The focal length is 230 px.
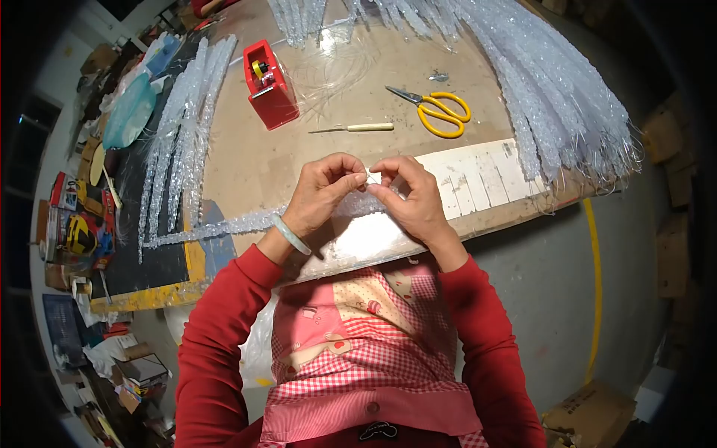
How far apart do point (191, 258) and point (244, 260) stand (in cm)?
23.0

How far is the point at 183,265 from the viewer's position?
383 millimetres

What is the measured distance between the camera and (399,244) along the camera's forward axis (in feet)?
1.12

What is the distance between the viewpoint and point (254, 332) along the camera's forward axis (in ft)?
1.92

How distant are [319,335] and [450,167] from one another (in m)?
0.39

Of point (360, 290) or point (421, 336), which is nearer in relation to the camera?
point (421, 336)

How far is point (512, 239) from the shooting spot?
0.92m

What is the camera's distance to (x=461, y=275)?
29.3 cm

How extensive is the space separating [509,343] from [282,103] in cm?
54.0

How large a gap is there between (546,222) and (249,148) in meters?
1.35

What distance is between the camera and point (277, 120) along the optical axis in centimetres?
38.1

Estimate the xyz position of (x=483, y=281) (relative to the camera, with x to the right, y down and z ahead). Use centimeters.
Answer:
(18.7, 7.8, 29.0)

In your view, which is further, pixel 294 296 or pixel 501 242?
pixel 501 242

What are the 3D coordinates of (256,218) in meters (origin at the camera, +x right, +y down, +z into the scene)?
(-0.159, -0.015, 0.350)

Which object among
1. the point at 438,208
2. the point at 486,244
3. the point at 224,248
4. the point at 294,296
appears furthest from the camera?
the point at 486,244

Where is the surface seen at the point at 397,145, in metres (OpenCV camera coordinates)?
(0.073, -0.139, 0.366)

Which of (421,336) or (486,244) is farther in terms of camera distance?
(486,244)

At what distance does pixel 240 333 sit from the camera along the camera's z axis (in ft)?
0.85

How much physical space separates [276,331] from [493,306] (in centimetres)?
44.1

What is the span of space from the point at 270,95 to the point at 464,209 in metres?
0.37

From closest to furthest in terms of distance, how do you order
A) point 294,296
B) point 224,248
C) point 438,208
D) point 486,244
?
1. point 438,208
2. point 224,248
3. point 294,296
4. point 486,244

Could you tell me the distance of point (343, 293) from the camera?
1.587 ft

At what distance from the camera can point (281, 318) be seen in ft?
1.51
